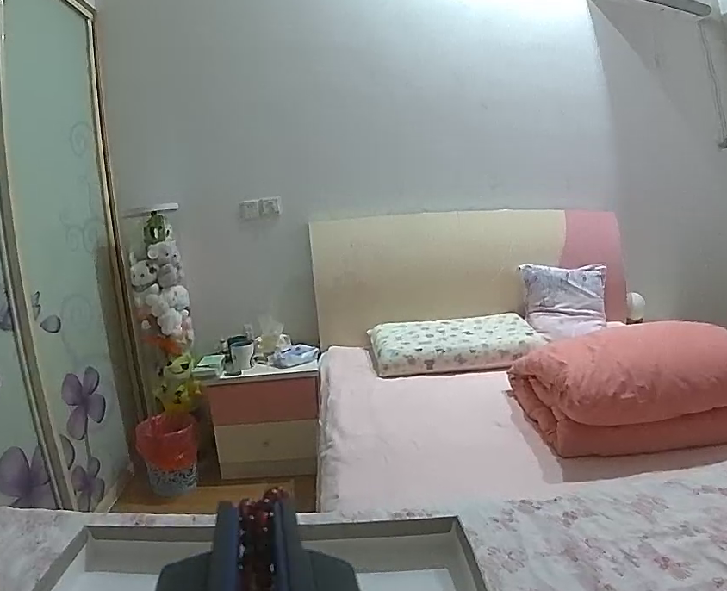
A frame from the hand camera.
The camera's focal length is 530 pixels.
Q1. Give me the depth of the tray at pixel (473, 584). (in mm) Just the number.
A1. 331

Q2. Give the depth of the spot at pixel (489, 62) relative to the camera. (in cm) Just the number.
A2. 231.0

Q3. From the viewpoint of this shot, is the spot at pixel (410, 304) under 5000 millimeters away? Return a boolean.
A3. True

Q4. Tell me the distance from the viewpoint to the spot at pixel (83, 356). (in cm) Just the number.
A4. 182.9

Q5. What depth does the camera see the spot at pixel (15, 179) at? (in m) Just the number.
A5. 1.413

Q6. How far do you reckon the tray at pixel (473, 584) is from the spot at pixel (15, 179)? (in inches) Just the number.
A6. 67.4

